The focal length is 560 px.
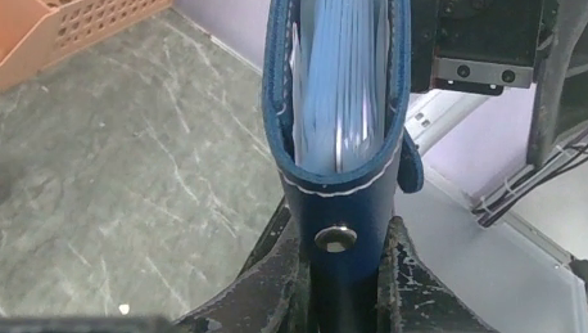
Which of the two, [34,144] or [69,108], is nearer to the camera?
[34,144]

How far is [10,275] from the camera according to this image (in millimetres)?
496

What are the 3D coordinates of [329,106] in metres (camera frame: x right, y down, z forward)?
(0.006, -0.010, 0.092)

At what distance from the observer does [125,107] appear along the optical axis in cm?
67.3

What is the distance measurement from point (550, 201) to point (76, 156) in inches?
33.04

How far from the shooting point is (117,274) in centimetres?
53.8

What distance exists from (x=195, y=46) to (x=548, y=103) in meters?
0.693

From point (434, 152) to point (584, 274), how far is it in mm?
386

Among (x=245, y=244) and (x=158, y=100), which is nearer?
(x=245, y=244)

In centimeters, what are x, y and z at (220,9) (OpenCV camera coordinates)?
(-10.9, -24.1, 87.3)

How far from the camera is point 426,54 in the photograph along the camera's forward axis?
23.8 cm

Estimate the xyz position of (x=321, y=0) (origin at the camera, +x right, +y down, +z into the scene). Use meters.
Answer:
(0.006, -0.032, 0.108)

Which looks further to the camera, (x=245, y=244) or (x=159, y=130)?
(x=159, y=130)

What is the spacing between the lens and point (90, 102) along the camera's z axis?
0.652 meters

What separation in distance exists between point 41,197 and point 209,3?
0.436m

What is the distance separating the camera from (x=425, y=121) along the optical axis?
569 millimetres

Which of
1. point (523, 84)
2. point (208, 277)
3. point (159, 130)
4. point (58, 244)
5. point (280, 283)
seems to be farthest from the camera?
point (159, 130)

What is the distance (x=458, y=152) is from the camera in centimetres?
86.7

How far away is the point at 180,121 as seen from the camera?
699 mm

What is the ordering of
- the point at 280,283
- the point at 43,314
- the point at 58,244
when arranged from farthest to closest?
the point at 58,244 → the point at 43,314 → the point at 280,283

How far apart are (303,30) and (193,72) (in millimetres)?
683

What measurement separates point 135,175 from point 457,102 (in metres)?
0.348

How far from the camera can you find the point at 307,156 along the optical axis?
0.290ft
